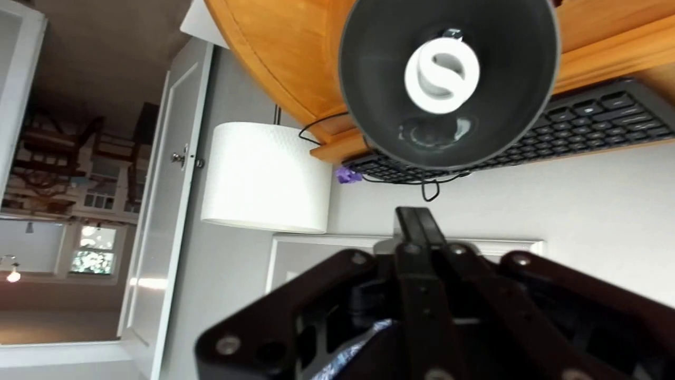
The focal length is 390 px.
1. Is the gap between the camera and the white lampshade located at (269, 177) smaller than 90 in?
Yes.
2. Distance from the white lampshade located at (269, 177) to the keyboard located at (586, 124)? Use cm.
approx 64 cm
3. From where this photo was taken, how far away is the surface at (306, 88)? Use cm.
The surface at (306, 88) sits about 68 cm away.
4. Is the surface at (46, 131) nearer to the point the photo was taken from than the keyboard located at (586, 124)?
No.
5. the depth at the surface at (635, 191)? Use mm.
Looks like 524 mm.
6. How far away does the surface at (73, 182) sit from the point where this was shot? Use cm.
Roughly 538 cm.
